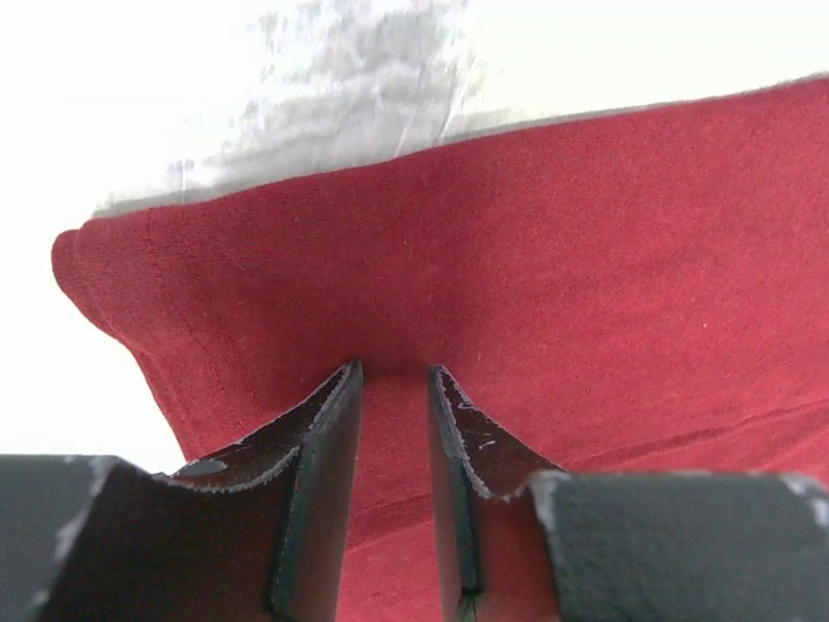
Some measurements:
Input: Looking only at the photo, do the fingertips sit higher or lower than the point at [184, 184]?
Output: lower
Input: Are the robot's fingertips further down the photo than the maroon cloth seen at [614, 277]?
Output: yes
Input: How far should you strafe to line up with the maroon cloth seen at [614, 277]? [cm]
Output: 6.5 to the right
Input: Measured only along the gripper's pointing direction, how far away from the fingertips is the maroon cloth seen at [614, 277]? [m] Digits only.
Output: 0.023
